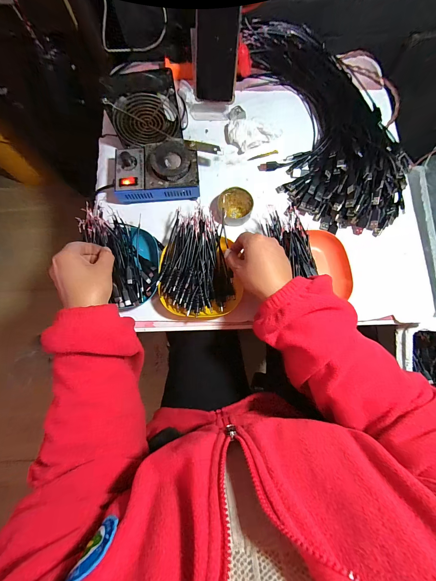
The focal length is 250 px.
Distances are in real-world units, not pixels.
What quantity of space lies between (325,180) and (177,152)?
0.27 metres

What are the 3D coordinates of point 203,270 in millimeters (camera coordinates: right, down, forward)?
(-25, -33, 418)

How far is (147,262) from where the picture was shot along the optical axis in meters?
0.45

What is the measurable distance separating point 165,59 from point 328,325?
2.017ft

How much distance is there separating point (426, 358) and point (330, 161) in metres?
0.47

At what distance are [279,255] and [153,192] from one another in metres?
0.26

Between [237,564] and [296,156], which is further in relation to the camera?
[296,156]

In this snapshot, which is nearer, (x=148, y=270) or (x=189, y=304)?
(x=189, y=304)

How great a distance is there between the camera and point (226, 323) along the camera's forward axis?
1.437 feet

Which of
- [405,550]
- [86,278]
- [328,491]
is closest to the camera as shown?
[405,550]

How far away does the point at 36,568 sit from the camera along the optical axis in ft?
0.60

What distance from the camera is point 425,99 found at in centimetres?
67.0

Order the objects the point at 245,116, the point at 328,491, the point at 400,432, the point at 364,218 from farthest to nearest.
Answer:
the point at 245,116
the point at 364,218
the point at 400,432
the point at 328,491

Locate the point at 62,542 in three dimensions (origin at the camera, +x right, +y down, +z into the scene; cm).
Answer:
(-12.3, 20.0, 20.1)

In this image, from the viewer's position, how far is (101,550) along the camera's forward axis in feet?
0.56

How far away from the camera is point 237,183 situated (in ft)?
1.62

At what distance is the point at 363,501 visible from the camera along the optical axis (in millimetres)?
183

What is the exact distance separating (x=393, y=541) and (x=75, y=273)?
0.37 metres

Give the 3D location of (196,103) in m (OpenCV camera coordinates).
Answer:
(-0.043, -0.375, 0.508)

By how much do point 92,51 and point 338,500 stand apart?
83.3cm

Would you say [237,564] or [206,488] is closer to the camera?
[237,564]

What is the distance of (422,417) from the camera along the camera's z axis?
259 mm

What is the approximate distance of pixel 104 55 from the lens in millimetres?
552
